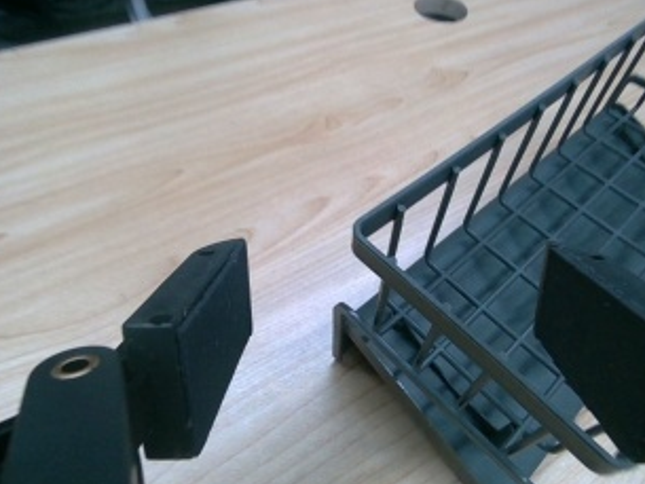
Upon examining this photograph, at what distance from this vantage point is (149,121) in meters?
0.312

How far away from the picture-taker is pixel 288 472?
190 mm

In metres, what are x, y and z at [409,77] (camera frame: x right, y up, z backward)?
(0.067, 0.127, -0.350)

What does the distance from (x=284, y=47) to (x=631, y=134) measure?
0.840 feet

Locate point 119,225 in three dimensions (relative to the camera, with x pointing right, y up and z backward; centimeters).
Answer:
(-11.2, 0.9, -26.1)

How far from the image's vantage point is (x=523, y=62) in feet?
1.201

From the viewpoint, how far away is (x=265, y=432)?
7.83 inches

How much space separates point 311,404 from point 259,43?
28.7cm

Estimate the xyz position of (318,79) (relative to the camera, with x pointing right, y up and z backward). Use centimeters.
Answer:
(-0.3, 12.2, -34.4)

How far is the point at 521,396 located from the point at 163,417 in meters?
0.085

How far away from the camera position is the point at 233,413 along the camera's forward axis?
20.3 centimetres

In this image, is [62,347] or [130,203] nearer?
[62,347]

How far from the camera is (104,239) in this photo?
25.5 centimetres

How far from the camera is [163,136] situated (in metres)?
0.305

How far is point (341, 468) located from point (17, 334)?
162mm

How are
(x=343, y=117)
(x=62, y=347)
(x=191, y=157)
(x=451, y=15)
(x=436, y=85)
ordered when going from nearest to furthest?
(x=62, y=347) < (x=191, y=157) < (x=343, y=117) < (x=436, y=85) < (x=451, y=15)

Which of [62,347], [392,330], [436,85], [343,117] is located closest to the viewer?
[392,330]

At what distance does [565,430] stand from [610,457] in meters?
0.010

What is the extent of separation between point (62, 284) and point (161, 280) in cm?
4.9

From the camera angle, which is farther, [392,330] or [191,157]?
[191,157]

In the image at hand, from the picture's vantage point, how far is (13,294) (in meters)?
0.235

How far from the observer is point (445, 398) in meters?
0.173

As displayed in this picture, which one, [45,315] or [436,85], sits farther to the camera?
[436,85]
